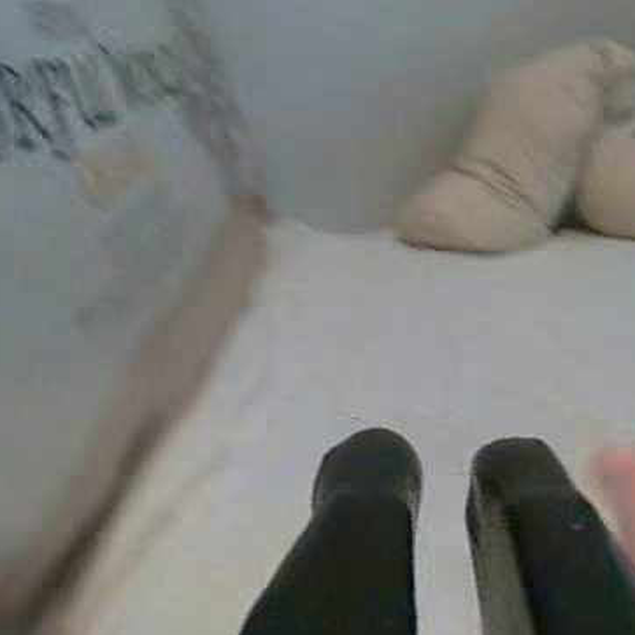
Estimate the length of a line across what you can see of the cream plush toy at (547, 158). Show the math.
True size: about 24.4 cm
Edge pixels: (538, 58), (553, 225)
Apparent size = sqrt((553 - 538)^2 + (225 - 58)^2) = 168 px
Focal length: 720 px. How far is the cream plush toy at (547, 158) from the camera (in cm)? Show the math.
Depth = focal length * true size / apparent size = 720 * 24.4 / 168 = 104.6 cm
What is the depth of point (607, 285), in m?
0.88
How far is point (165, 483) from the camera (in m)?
0.52
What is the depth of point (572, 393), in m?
0.65
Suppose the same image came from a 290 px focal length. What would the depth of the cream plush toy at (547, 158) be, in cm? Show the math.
Depth = focal length * true size / apparent size = 290 * 24.4 / 168 = 42.1 cm
